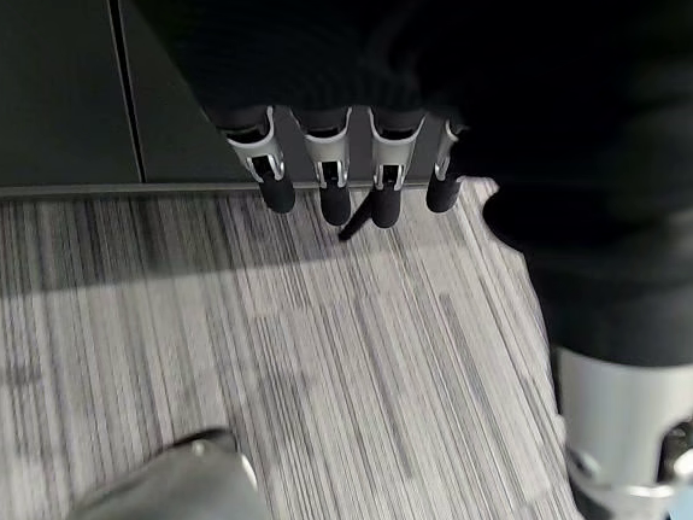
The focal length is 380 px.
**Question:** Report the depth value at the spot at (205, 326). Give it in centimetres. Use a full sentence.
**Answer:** The depth of the spot at (205, 326) is 60.1 centimetres.

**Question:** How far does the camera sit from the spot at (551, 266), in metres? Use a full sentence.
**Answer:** From the lens, the spot at (551, 266) is about 0.063 metres away.

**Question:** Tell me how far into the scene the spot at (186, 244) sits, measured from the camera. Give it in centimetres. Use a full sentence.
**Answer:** In this image, the depth of the spot at (186, 244) is roughly 65.1 centimetres.

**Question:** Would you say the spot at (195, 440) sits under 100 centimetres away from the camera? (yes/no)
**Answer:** yes

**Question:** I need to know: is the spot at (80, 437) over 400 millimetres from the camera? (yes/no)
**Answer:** yes

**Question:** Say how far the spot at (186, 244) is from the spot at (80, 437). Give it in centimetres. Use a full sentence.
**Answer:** A straight line from the spot at (186, 244) to the spot at (80, 437) would be 31.0 centimetres long.

